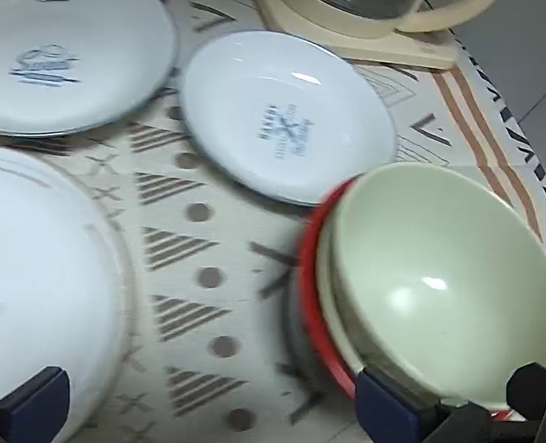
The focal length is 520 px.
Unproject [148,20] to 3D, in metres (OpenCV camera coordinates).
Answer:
(-0.095, -0.161, 0.379)

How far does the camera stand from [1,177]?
28.2 cm

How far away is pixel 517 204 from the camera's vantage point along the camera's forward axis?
0.451 meters

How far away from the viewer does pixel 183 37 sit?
418 mm

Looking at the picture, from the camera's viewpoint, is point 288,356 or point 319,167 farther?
point 319,167

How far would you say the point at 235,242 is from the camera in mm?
337

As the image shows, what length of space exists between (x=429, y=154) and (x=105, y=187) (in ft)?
0.914

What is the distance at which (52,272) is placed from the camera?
27.7cm

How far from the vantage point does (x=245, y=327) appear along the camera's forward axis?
1.020 ft

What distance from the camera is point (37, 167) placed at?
0.936 ft

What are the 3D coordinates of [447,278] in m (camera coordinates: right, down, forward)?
(0.113, 0.035, 0.318)

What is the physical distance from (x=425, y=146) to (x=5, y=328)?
1.207 ft

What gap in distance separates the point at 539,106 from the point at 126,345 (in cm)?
109.1

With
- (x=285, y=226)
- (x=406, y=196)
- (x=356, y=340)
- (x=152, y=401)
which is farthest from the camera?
(x=285, y=226)

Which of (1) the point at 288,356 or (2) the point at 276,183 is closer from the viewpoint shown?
(1) the point at 288,356

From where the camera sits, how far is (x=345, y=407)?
307 mm

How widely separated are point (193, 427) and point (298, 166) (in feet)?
0.662

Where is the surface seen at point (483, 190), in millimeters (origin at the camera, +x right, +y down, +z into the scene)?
(128, -20, 294)

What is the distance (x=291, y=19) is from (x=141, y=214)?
23.8 centimetres

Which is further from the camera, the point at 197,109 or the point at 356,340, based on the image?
the point at 197,109

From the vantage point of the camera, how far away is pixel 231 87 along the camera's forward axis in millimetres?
392

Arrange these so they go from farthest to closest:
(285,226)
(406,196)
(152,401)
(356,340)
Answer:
(285,226), (406,196), (152,401), (356,340)

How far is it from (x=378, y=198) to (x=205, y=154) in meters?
0.138
